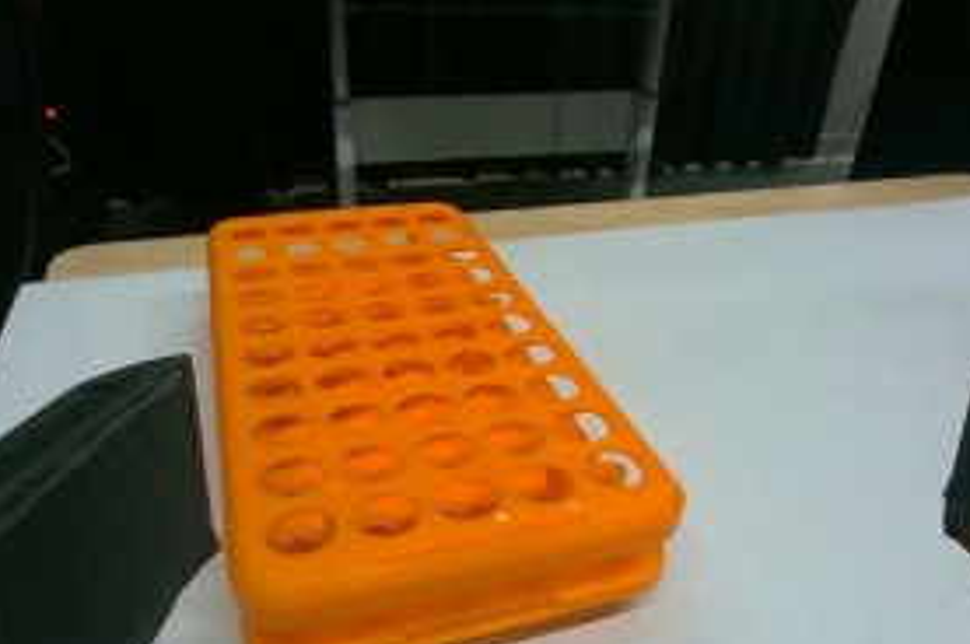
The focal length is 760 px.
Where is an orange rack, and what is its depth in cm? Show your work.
Location: (456, 498)
Opposite edges: (220, 454), (625, 417)
Size in the image = √((625 − 220)² + (454 − 417)²) = 407 px
Actual size ≈ 12.5 cm
Distance = focal length × actual size ÷ size in the image = 760 × 12.5 ÷ 407 = 23.3 cm
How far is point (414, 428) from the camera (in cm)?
23.9
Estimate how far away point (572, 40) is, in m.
2.093
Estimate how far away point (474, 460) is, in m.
0.226
